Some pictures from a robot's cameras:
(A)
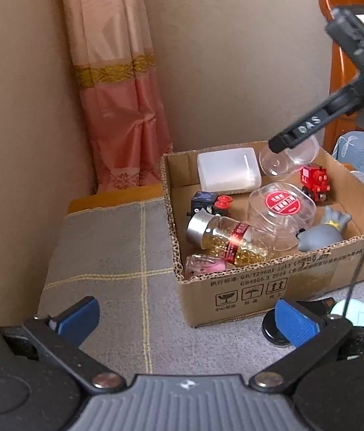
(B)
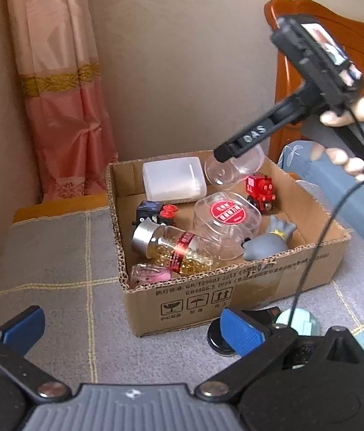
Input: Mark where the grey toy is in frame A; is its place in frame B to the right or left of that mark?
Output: Left
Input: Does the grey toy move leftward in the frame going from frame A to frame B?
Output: Yes
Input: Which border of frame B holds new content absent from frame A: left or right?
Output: Right
